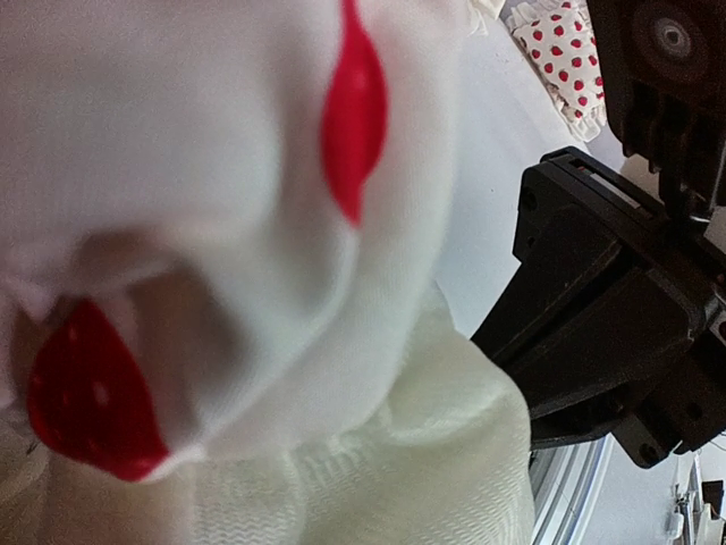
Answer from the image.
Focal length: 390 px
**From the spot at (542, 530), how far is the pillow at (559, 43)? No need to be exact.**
Straight line: 628 mm.

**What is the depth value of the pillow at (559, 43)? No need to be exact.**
Its depth is about 475 mm.

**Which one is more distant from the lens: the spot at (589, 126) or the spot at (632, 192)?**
The spot at (589, 126), it's more distant.

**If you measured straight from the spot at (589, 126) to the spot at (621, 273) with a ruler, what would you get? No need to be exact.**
593 mm

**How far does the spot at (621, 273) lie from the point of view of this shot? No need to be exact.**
Its depth is about 82 mm.

